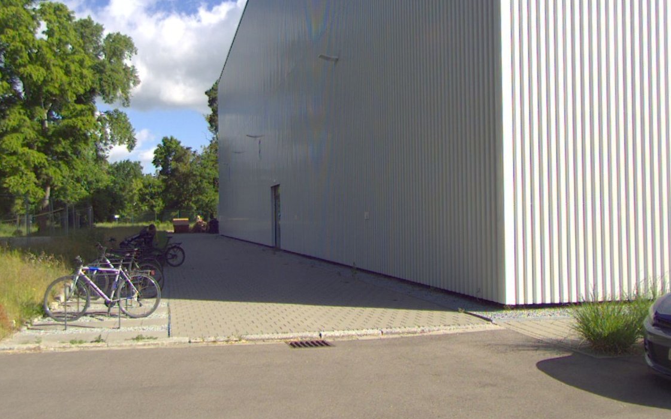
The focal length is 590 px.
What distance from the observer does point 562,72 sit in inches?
383

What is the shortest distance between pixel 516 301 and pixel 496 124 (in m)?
2.63

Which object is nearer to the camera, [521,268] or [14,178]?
[521,268]

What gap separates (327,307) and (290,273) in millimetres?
5512

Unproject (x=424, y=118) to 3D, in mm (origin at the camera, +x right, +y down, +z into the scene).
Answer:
(1706, -1707, 11834)

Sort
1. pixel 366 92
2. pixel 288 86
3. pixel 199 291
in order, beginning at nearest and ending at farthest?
pixel 199 291, pixel 366 92, pixel 288 86

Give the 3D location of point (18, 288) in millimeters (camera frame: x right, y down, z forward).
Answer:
(-5231, 1257, 9215)

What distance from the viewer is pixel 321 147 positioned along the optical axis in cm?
1914

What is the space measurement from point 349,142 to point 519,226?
25.0ft

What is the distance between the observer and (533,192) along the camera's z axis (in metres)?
9.54

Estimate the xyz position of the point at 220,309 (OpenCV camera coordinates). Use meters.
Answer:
(-1.89, 1.57, 9.48)

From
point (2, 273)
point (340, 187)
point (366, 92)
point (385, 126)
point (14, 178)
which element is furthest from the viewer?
point (14, 178)

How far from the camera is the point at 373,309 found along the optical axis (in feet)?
30.6

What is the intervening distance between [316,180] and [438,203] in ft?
29.0

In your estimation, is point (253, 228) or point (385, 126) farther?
point (253, 228)

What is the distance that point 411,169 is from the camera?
12.5 metres

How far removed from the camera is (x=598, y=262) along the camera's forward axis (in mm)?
9891

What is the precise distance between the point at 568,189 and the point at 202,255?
624 inches

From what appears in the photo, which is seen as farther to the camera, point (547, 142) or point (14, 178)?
point (14, 178)

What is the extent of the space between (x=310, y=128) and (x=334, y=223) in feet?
13.6

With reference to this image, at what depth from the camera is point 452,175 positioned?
10768mm

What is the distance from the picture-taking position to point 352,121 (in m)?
16.0

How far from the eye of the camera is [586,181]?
9826mm
